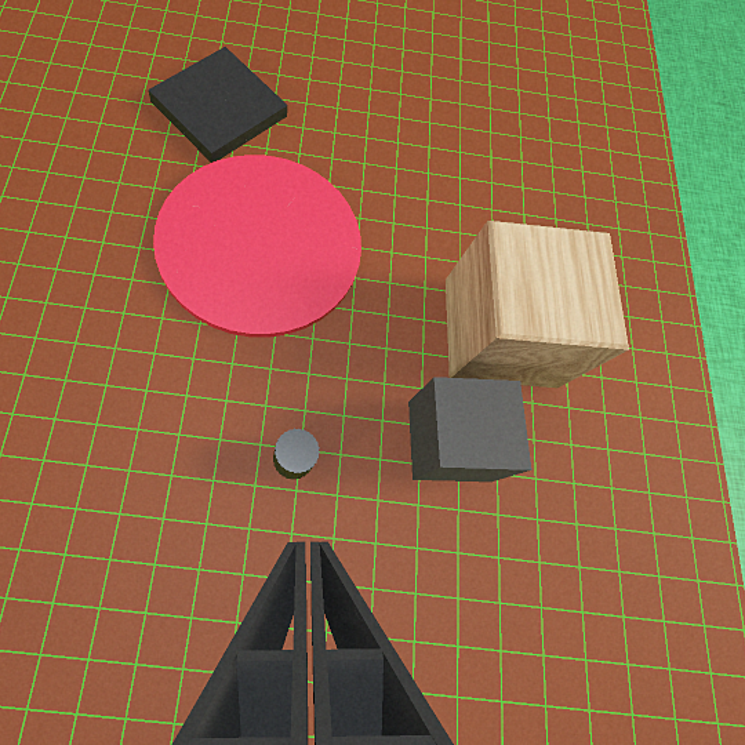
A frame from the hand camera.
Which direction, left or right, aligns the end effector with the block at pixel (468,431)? right
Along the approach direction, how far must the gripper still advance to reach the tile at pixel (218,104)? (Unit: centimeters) 21.2 centimeters
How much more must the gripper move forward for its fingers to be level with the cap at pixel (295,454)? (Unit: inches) 4.2 inches
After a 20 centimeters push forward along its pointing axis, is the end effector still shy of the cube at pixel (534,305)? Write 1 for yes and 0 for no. 0
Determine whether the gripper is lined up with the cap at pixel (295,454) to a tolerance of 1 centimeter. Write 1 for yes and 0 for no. 0
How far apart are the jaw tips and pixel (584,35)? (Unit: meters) 0.370 meters
